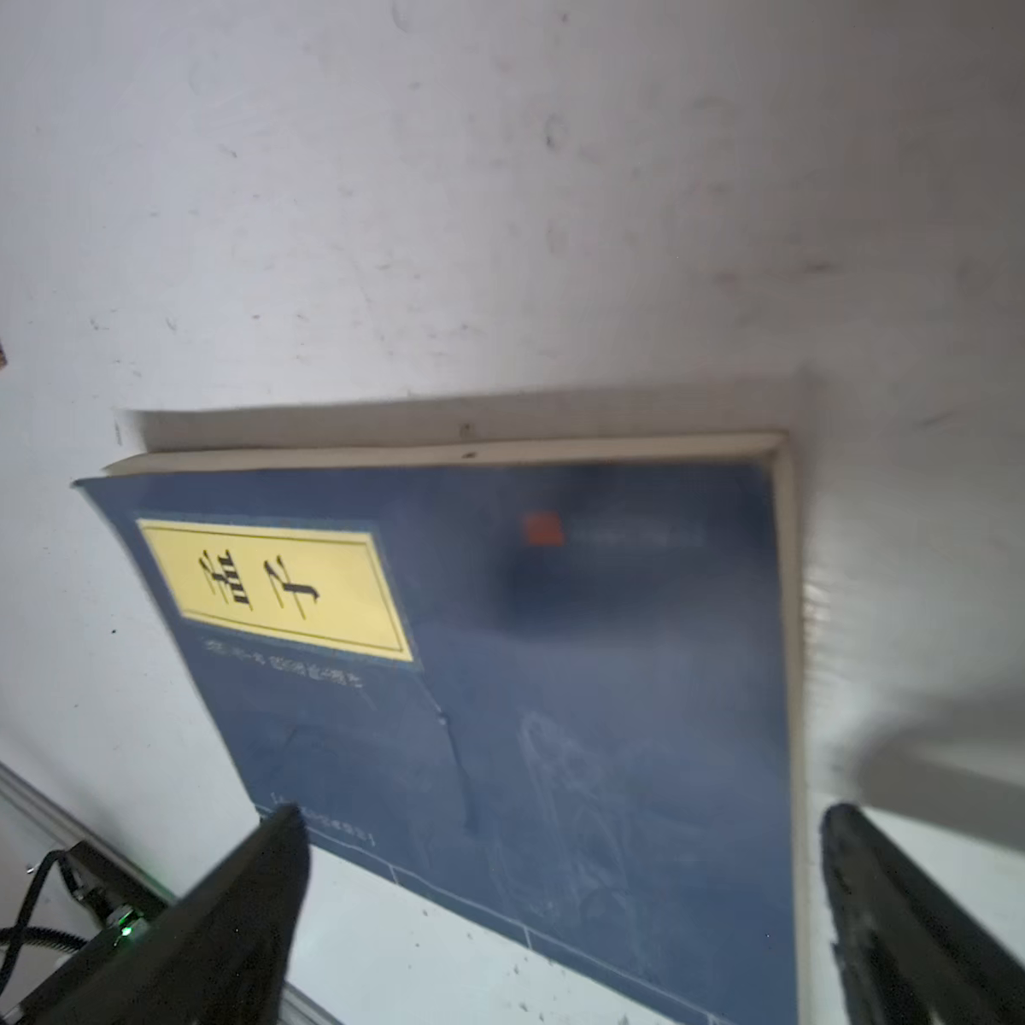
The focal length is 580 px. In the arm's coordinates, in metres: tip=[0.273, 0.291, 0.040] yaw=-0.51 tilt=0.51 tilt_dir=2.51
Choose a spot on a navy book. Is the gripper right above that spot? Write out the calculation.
Navy book: pixel (488, 638)
Spot straight below the gripper: (616, 757)
Gap right in the picture ≈ -0.027 m
Gap up in the picture ≈ 0.017 m
Picture right, in the arm's axes = (cos(yaw), sin(yaw)) = (cos(-0.51), sin(-0.51)) = (0.873, -0.488)
Picture up, in the arm's axes = (-sin(yaw), cos(yaw)) = (0.488, 0.873)
Move = gap right · picture right + gap up · picture up = -0.027 · (0.873, -0.488) + 0.017 · (0.488, 0.873) = (-0.015, 0.028) m
Goal = tip + move = (0.273, 0.291) + (-0.015, 0.028) = (0.258, 0.319) m
Distance to move = √((-0.015)² + 0.028²) = 0.032 m
Lined up (within 0.02 m)? 0.032 ≥ 0.02, so no
